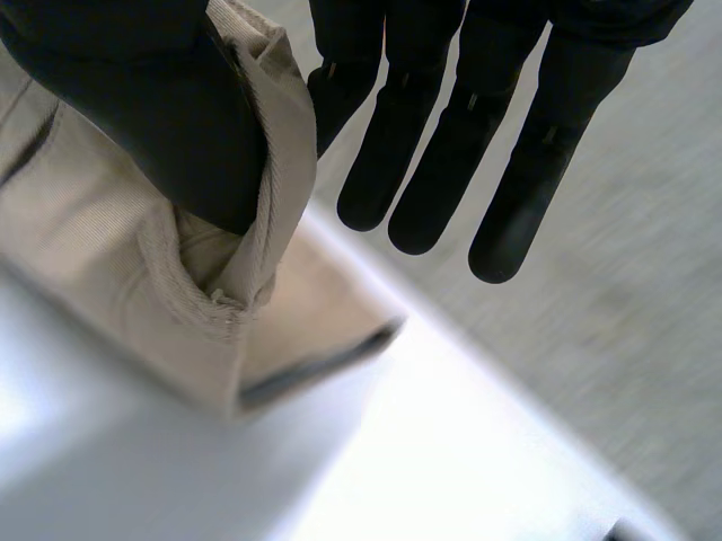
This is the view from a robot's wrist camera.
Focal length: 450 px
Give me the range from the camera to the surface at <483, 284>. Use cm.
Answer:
55.0cm, roughly.
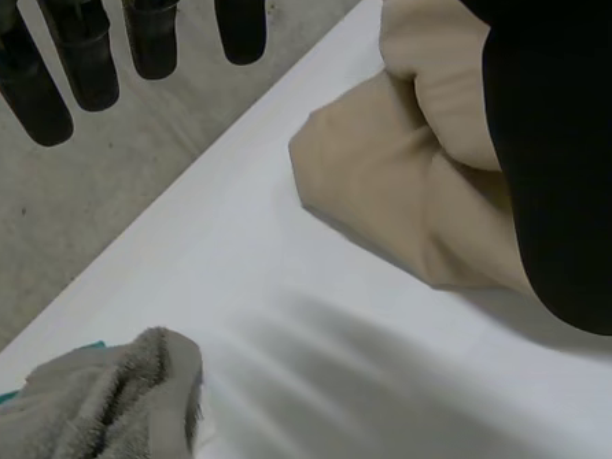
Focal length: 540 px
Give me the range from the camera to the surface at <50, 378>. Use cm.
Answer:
37.9cm, roughly.
